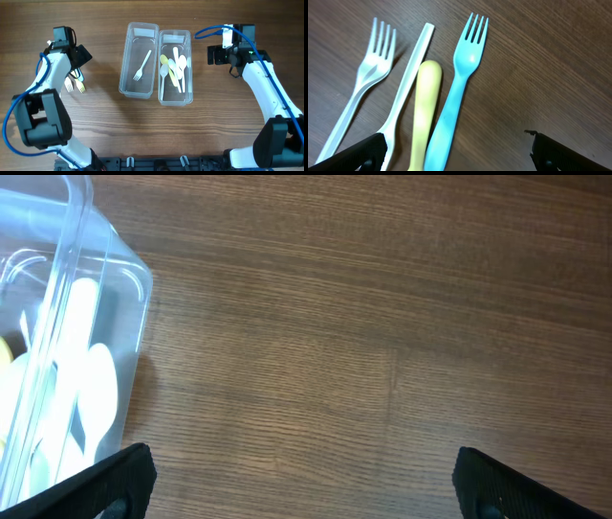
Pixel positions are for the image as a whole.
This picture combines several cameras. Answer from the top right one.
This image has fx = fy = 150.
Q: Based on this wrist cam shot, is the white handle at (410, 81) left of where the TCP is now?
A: Yes.
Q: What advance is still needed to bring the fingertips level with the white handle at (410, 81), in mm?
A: 64 mm in the pointing direction.
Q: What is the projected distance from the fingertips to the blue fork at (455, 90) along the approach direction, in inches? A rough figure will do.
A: 2 in or so.
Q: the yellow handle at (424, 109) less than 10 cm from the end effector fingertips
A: Yes.
